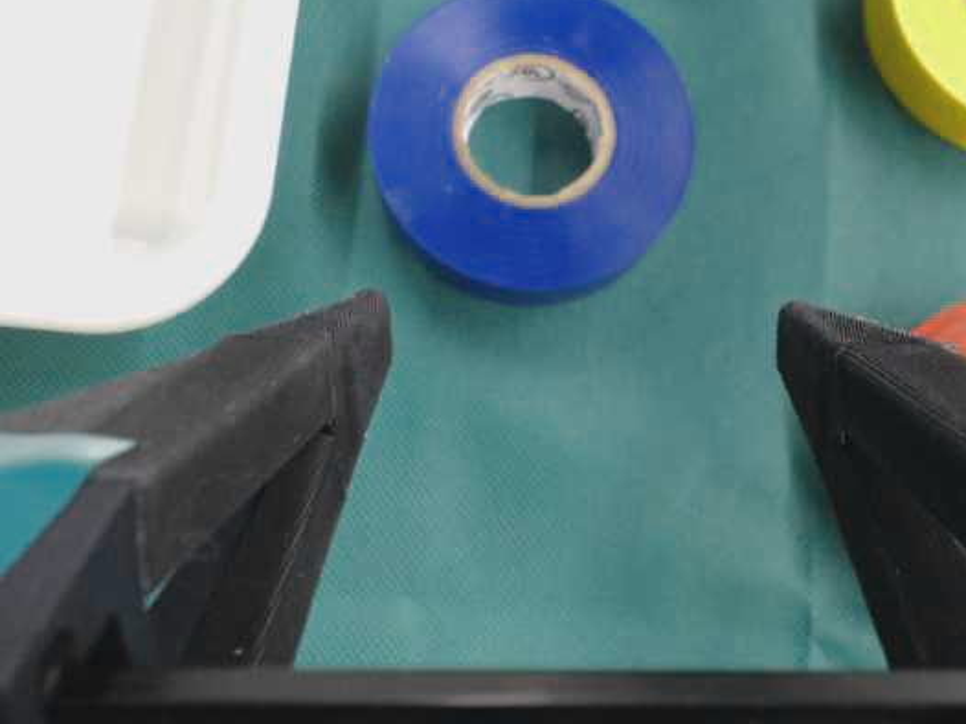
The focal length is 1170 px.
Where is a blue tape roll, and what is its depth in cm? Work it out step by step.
Position in the image: (500, 43)
Edges: (400, 41), (658, 234)
Apparent size = sqrt((658 - 400)^2 + (234 - 41)^2) = 322 px
Real size: about 7.3 cm
Depth = focal length * real size / apparent size = 1170 * 7.3 / 322 = 26.5 cm
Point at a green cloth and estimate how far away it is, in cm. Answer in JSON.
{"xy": [590, 489], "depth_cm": 26.6}
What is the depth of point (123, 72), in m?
0.27
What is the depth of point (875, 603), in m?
0.14
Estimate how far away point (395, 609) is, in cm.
25.5
